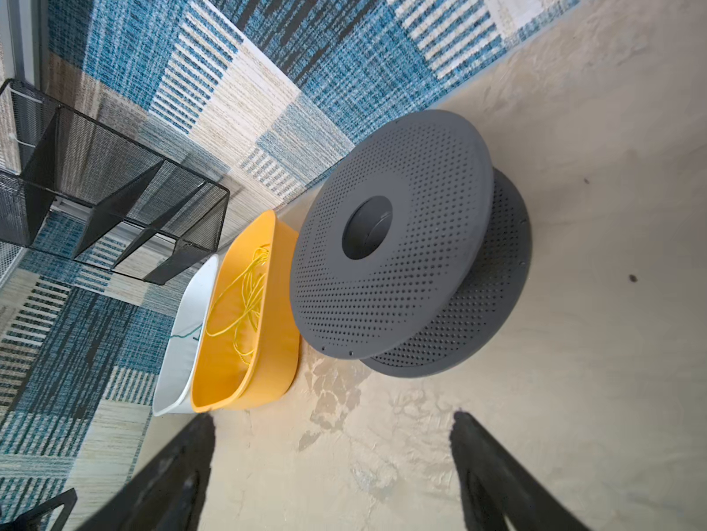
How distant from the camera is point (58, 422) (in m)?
0.595

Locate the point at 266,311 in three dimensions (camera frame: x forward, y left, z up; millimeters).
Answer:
(320, 97, -47)

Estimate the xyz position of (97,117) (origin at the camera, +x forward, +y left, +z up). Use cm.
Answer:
(45.9, 42.3, 22.8)

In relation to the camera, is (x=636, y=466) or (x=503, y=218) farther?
(x=503, y=218)

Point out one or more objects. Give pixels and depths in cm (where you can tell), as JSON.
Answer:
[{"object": "yellow cable", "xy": [254, 305]}, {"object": "grey perforated spool", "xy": [390, 238], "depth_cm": 22.2}]

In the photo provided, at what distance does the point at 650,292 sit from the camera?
16.7cm

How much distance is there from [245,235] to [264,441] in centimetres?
27.5

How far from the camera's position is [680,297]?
0.159 m

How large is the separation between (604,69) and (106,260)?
95.6cm

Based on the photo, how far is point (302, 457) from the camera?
0.292m

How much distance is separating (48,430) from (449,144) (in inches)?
35.14

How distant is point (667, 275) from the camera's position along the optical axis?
0.543ft

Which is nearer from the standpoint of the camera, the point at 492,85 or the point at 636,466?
the point at 636,466

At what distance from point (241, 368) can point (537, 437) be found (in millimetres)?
373

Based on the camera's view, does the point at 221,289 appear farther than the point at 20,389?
No

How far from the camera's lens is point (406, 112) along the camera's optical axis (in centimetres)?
40.3

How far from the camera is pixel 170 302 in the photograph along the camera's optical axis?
804 mm

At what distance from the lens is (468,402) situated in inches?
8.18
